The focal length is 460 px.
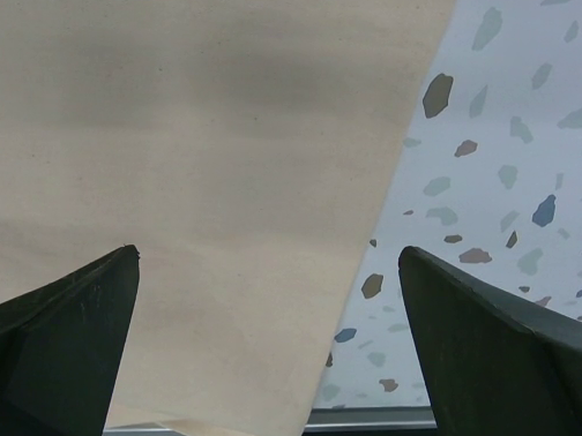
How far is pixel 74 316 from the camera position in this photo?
99 mm

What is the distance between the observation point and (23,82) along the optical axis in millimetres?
173

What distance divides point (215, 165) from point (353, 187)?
68 millimetres

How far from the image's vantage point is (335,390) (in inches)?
13.26

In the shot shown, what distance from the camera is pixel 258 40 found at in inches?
6.91

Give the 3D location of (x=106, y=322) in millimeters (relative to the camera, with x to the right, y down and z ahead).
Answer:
(-49, 28, 119)

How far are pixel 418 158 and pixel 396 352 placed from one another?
0.154 meters

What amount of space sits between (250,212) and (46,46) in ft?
0.371

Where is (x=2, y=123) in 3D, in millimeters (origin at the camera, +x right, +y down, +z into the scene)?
(-121, -39, 183)

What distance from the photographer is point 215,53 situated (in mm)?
177

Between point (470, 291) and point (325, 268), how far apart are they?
0.153 metres

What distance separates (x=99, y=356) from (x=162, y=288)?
0.136 m

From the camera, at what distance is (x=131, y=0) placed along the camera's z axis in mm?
161

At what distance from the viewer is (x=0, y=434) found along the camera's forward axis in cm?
7.3

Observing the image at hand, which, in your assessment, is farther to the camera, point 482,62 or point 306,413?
point 306,413

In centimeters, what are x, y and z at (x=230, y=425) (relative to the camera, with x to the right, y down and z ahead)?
(-4.4, 15.1, 33.3)

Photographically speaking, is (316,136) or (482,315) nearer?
(482,315)

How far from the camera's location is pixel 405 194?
0.234 meters

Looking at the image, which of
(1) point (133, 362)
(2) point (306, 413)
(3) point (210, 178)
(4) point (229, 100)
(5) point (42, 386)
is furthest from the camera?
(2) point (306, 413)

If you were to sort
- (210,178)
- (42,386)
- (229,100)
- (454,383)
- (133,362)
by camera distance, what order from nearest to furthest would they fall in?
(42,386) < (454,383) < (229,100) < (210,178) < (133,362)

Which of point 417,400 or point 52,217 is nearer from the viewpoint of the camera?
point 52,217

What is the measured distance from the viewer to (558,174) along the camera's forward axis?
0.238 m

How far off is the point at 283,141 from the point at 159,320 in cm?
13.3
